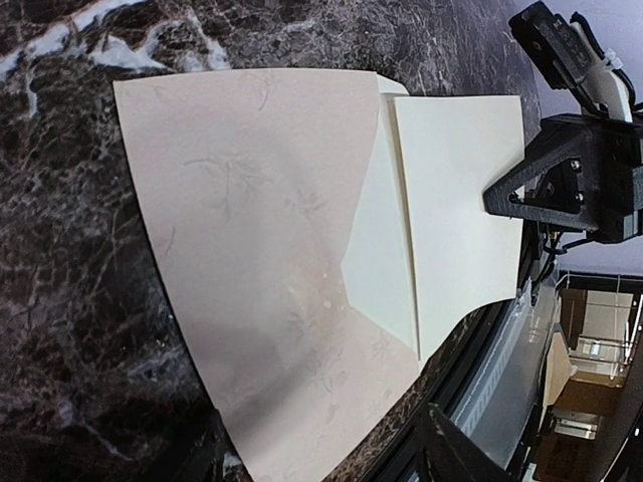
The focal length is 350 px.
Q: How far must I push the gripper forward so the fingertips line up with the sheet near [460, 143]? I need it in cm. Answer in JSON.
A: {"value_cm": 12.2}
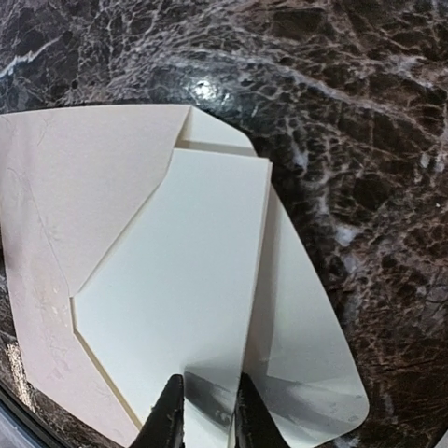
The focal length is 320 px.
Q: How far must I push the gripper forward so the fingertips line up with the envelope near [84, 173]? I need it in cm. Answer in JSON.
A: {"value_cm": 3.9}
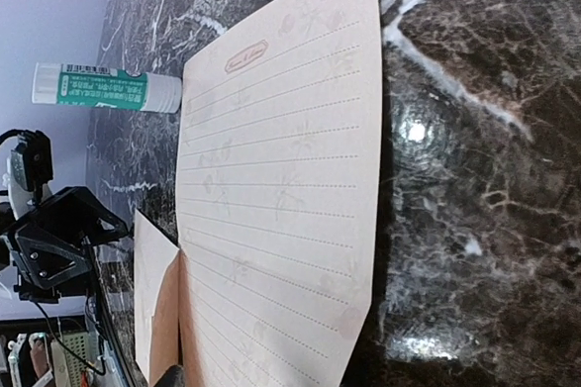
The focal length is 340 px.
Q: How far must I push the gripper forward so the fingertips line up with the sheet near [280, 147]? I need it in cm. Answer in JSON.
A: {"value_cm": 5.2}
